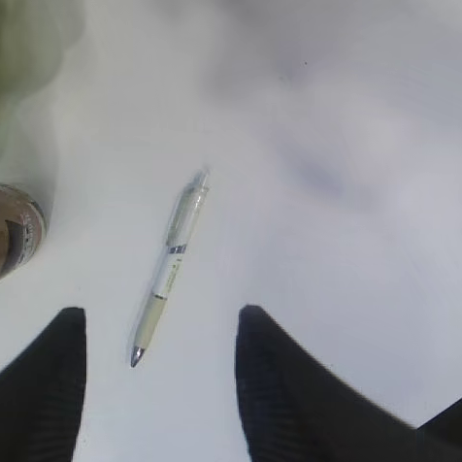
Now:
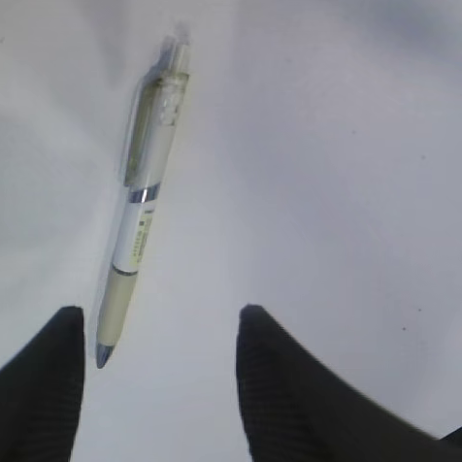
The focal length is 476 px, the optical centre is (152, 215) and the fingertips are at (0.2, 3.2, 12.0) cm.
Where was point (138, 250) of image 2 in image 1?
[169, 283]
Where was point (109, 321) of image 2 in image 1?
[144, 330]
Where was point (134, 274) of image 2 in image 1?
[165, 299]
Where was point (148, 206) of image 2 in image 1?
[179, 256]
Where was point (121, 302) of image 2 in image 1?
[154, 317]
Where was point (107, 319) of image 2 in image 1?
[143, 329]
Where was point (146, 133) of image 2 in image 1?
[181, 216]
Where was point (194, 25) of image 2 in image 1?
[213, 166]
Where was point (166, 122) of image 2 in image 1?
[194, 211]
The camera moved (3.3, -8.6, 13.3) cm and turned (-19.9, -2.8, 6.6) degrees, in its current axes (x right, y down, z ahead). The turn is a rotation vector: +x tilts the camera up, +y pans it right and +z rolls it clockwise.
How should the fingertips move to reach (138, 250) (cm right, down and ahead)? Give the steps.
Same point in image 1: (169, 283)
Lens distortion: small
With the camera's turn undone = (169, 283) rotated by (19.9, 2.8, -6.6) degrees = (191, 112)
Parallax in y = 112 - 250 = -138 px
Pixels from centre = 112 - 215 = -103 px
Depth = (focal length * move down - pixels from centre * move ahead) / parallax = (476 * (-8.6) - (-103) * 13.3) / (-138) = (-4093.6 - (-1369.9)) / (-138) = -2723.7 / (-138) = 19.7 cm
Right of the camera = (x - centre x) * depth / focal length = (138 - 152) * 19.7 / 476 = -0.6 cm
Down from the camera = (y - centre y) * depth / focal length = (250 - 215) * 19.7 / 476 = 1.4 cm
From the fingertips = (right, down, depth) - fingertips = (-0.6, 1.4, 19.7) - (0.2, 3.2, 12.0) = (-0.8, -1.8, 7.7) cm
Would closing now pinch that exact spot? no
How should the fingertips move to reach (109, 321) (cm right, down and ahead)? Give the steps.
Same point in image 1: (144, 330)
Lens distortion: small
With the camera's turn undone = (144, 330) rotated by (19.9, 2.8, -6.6) degrees = (171, 161)
Parallax in y = 161 - 321 = -160 px
Pixels from centre = 161 - 215 = -54 px
Depth = (focal length * move down - pixels from centre * move ahead) / parallax = (476 * (-8.6) - (-54) * 13.3) / (-160) = (-4093.6 - (-718.2)) / (-160) = -3375.4 / (-160) = 21.1 cm
Right of the camera = (x - centre x) * depth / focal length = (109 - 152) * 21.1 / 476 = -1.9 cm
Down from the camera = (y - centre y) * depth / focal length = (321 - 215) * 21.1 / 476 = 4.7 cm
From the fingertips = (right, down, depth) - fingertips = (-1.9, 4.7, 21.1) - (0.2, 3.2, 12.0) = (-2.1, 1.5, 9.1) cm
Would closing now pinch that exact spot? no
